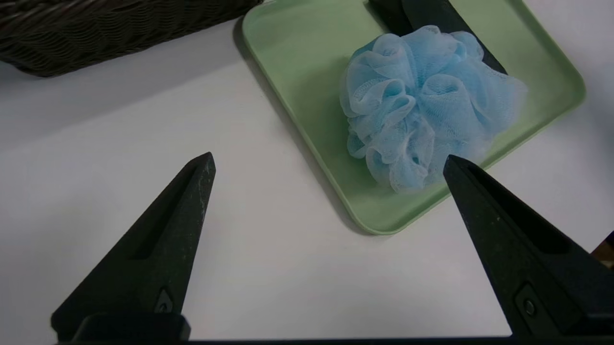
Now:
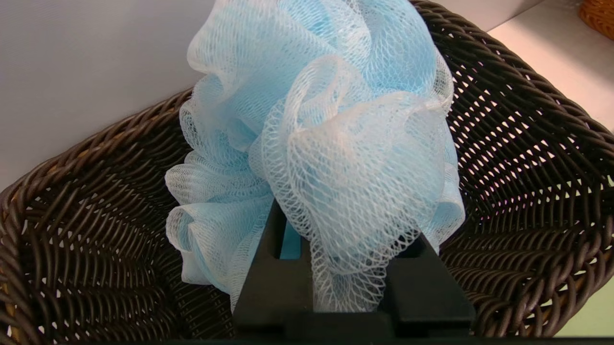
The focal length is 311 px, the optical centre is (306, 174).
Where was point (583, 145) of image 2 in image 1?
out of view
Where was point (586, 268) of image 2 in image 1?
out of view
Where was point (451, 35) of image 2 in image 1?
out of view
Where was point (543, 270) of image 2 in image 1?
out of view
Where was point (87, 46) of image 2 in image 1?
out of view
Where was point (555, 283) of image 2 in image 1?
out of view
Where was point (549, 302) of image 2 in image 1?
out of view
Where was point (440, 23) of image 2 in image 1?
out of view
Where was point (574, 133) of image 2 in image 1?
out of view
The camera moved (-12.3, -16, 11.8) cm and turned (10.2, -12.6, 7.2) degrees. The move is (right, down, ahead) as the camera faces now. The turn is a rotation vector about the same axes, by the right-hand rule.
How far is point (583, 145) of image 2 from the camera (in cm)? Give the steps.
Match in image 1: out of view, so can't triangulate
Depth by eye ≈ 17.1 cm
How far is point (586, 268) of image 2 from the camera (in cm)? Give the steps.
Match in image 1: out of view, so can't triangulate
Depth by eye ≈ 14.1 cm
